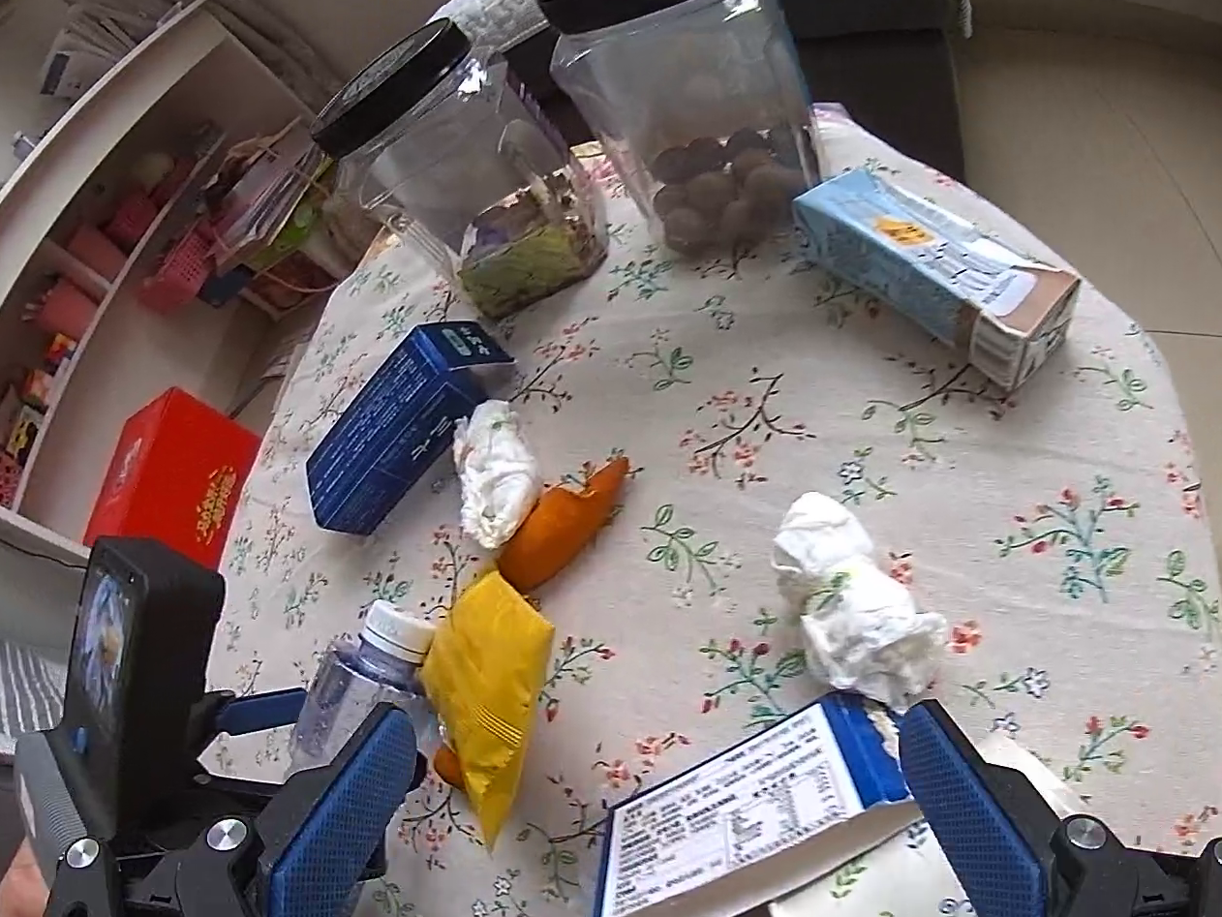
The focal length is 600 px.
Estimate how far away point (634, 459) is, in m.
0.259
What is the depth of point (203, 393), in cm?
107.8
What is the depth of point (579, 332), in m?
0.297
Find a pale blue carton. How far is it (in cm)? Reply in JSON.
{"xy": [941, 271], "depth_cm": 19.1}
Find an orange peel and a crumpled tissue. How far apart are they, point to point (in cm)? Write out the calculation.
Orange peel: at (563, 522), depth ≈ 23.7 cm
Crumpled tissue: at (852, 608), depth ≈ 16.7 cm
Gap in the image plane ≈ 9.9 cm
Depth gap = 23.7 - 16.7 = 7.0 cm
Total distance = sqrt(gap in the image plane^2 + depth gap^2) = sqrt(9.9^2 + 7.0^2) = 12.1 cm
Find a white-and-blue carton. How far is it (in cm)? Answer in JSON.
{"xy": [748, 812], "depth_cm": 15.5}
